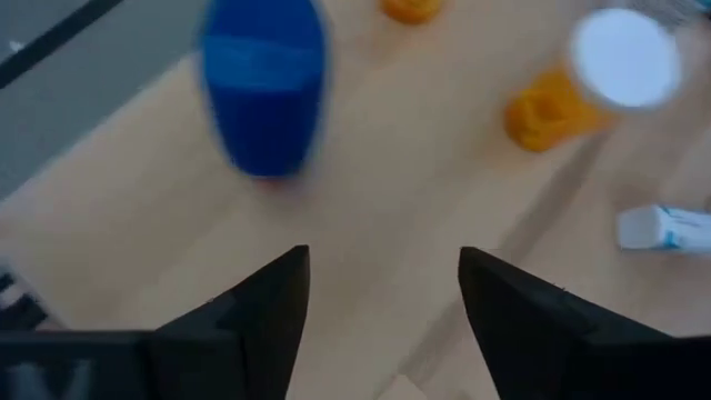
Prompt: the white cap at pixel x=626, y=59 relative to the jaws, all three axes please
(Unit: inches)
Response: Right: 3.9 inches, then up: 2.4 inches, then forward: 2.4 inches.

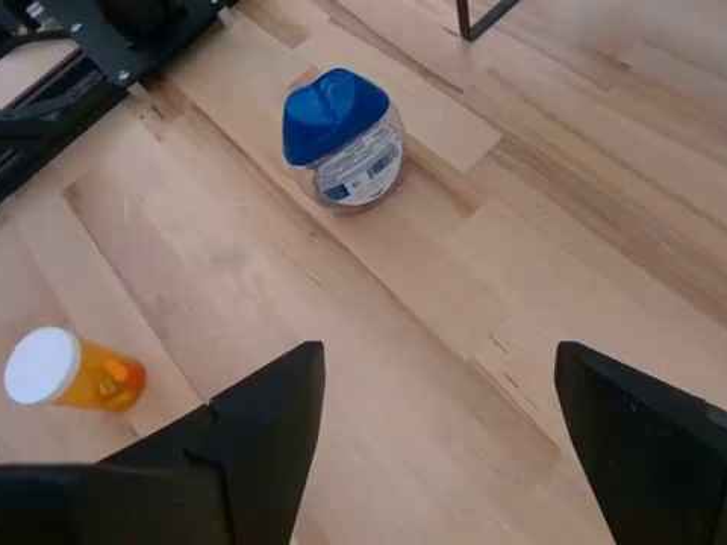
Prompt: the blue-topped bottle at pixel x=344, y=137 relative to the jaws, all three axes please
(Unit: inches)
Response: Left: 1.6 inches, then up: 1.2 inches, then forward: 7.6 inches.

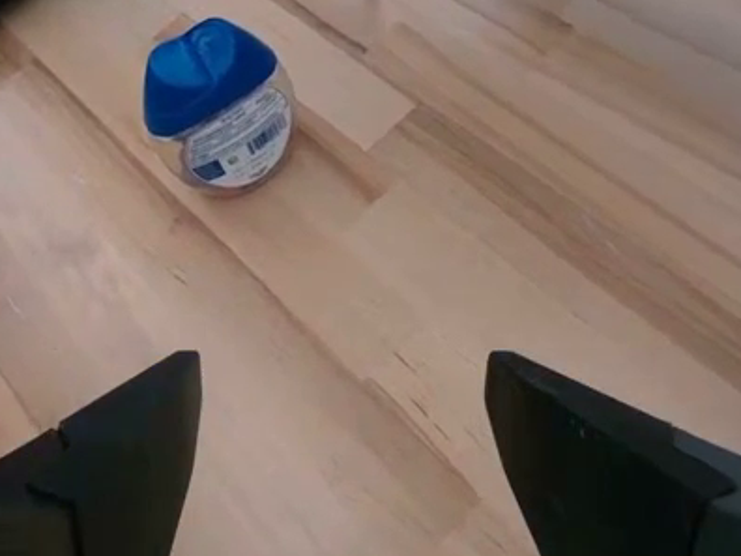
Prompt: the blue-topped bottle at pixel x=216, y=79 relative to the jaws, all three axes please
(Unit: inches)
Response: Left: 1.8 inches, then up: 1.6 inches, then forward: 7.4 inches.

